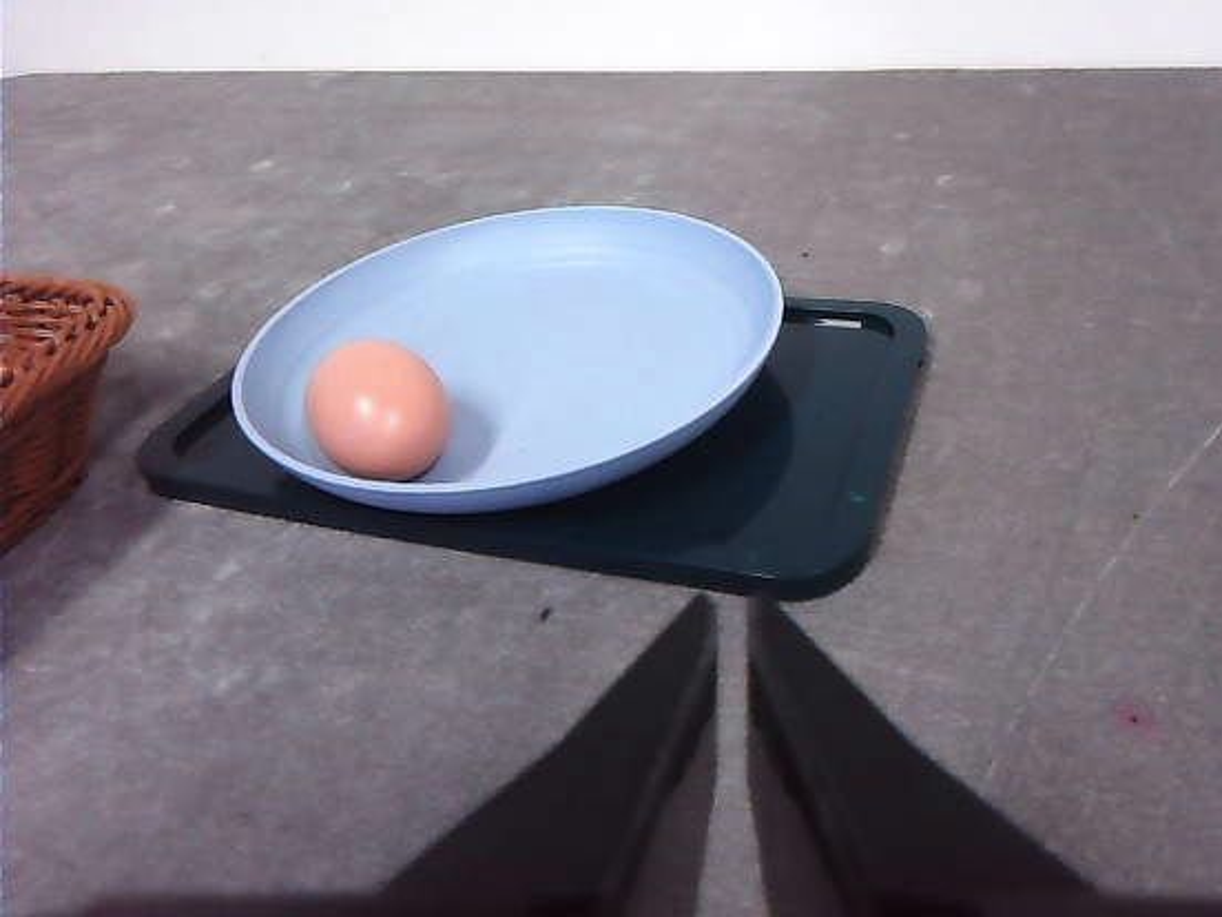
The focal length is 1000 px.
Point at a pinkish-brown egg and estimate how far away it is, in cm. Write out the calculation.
Pixel: (377, 402)
Edge pixels: (306, 409), (450, 409)
Span in the image = 450 - 306 = 144 px
Physical span ≈ 4.5 cm
Depth = focal length × physical span / span in the image = 1000 × 4.5 / 144 = 31.2 cm
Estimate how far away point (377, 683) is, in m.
0.275
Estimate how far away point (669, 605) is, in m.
0.291
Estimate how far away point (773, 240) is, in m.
0.493
